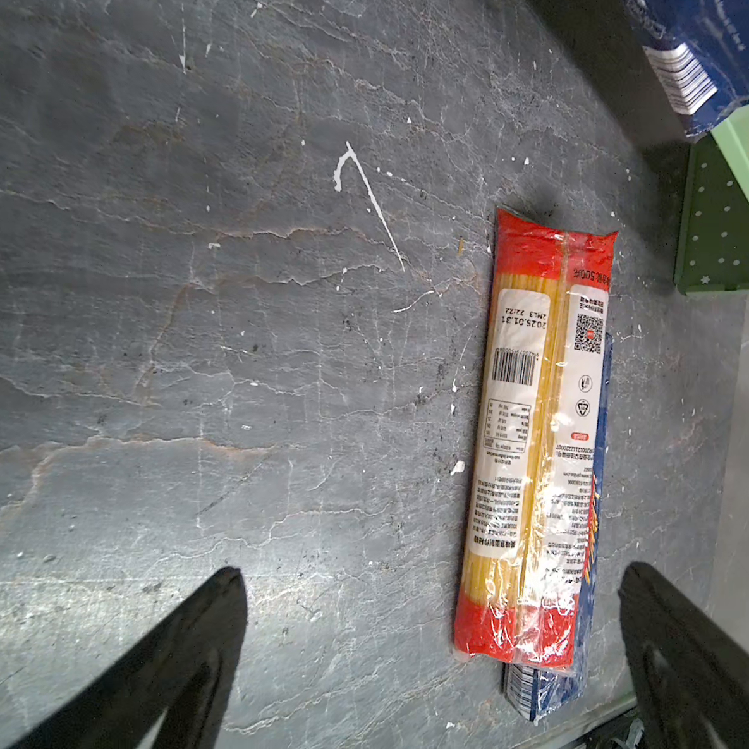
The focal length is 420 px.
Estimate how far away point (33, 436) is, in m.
0.148
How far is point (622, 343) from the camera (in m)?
0.435
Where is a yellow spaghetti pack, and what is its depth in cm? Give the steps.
Pixel: (526, 534)
Opposite edges: (478, 434), (594, 447)
Apparent size = √((594 - 478)² + (447 - 434)²) = 117 px
True size ≈ 8.0 cm
Distance from the camera = focal length · true size / apparent size = 420 · 8.0 / 117 = 28.7 cm
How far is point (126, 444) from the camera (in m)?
0.165
